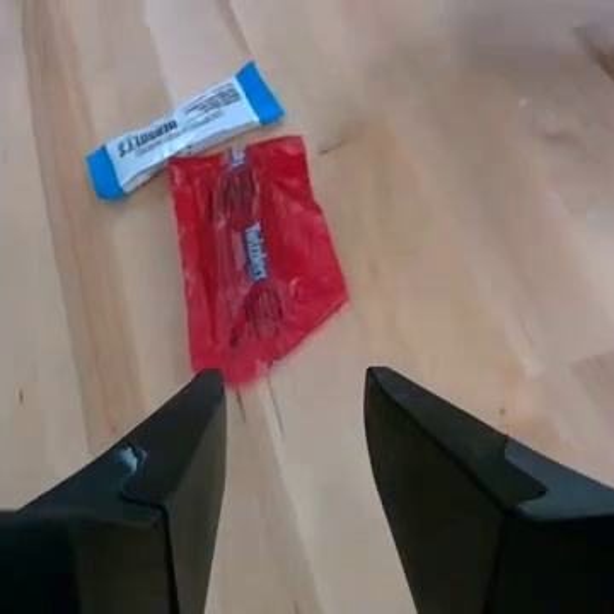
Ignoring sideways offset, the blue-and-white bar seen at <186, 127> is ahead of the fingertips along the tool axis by 172 mm.
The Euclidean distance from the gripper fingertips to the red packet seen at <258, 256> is 119 mm.
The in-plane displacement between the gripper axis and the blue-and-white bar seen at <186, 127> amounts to 43 mm to the left and 42 mm up.
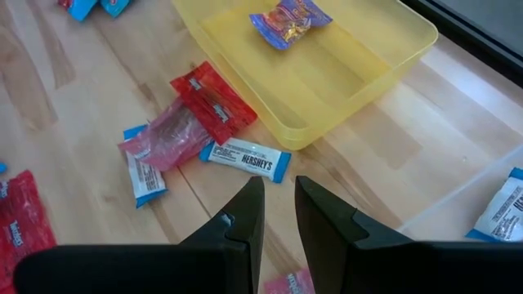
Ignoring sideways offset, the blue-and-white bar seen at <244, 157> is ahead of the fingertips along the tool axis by 155 mm.
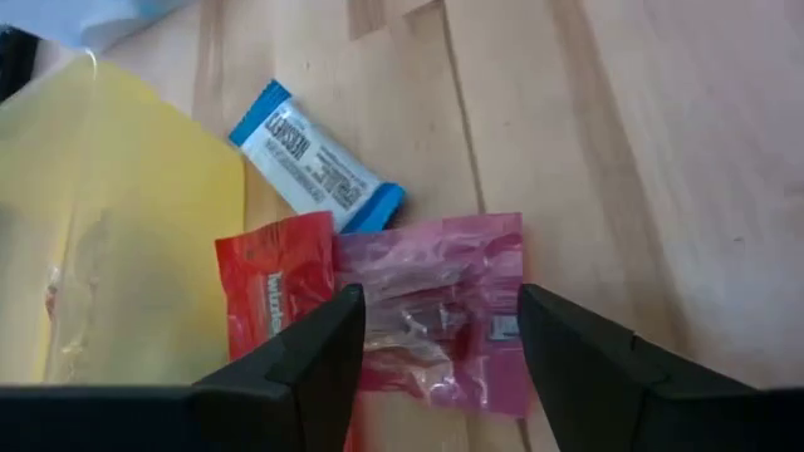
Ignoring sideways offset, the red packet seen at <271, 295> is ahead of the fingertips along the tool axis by 26 mm.
